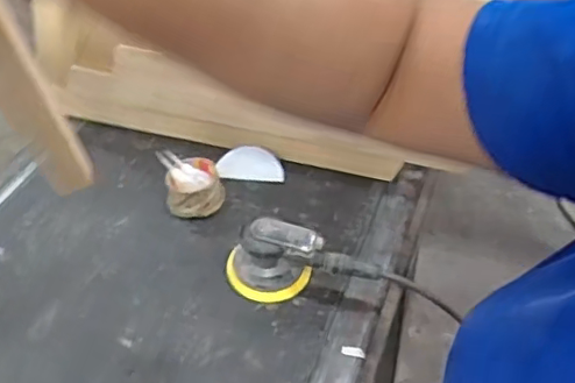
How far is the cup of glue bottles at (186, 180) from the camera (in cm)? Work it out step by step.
Endpoints: (157, 152), (220, 208)
True span ≈ 13.9 cm
Span in the image = √((220 − 157)² + (208 − 152)²) = 84 px
Focal length ≈ 650 px
Distance from the camera = focal length × true span ÷ span in the image = 650 × 13.9 ÷ 84 = 107.6 cm
